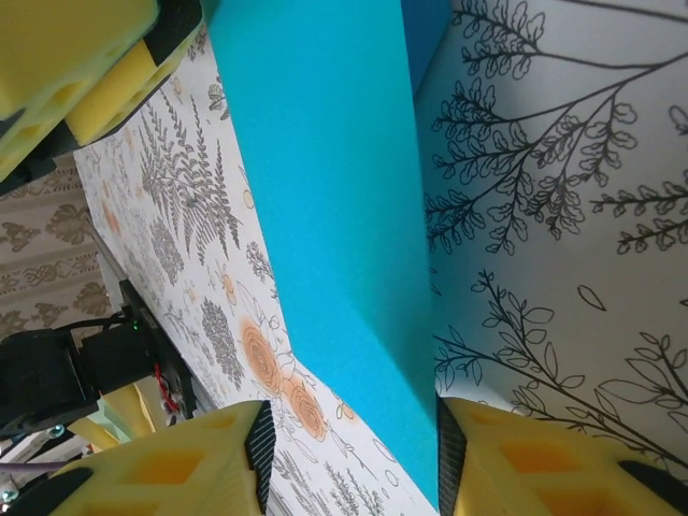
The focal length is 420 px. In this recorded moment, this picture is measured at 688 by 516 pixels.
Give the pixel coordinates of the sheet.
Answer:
(323, 162)

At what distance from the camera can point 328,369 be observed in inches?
5.86

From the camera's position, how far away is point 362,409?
0.450 feet

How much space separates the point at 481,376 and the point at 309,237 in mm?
66

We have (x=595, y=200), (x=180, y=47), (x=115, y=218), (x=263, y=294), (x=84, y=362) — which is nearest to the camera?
(x=595, y=200)

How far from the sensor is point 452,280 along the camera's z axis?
99 millimetres

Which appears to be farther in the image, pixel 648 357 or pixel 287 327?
pixel 287 327

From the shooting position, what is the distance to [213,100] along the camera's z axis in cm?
17.2

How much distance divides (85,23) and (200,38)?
3.80 inches

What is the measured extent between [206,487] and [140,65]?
11.5cm

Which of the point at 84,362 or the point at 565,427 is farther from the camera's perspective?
the point at 84,362

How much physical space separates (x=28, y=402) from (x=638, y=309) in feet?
1.45

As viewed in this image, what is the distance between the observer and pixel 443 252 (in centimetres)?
9.9

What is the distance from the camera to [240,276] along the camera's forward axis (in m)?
0.21

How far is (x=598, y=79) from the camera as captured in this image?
2.50 inches

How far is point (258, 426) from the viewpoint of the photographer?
0.265 feet

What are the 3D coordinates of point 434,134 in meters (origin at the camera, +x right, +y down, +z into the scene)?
(0.019, -0.026, 0.090)

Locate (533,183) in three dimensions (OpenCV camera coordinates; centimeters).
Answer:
(3.4, -1.4, 7.7)
